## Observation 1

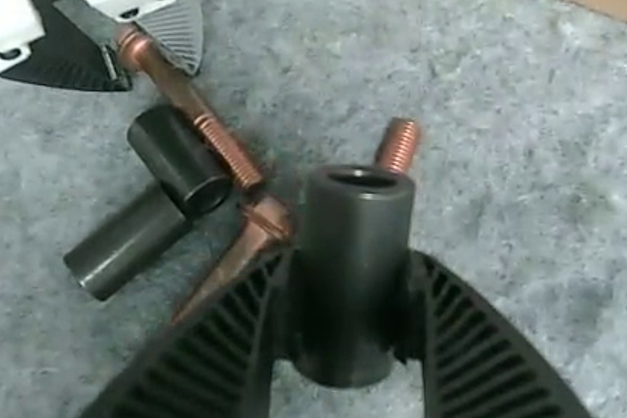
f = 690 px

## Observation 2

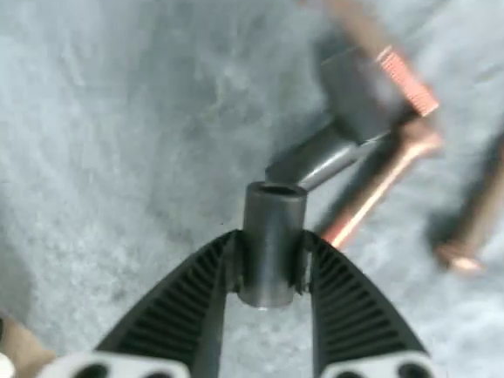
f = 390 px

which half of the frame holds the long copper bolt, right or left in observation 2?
Right.

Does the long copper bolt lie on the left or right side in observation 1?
Left.

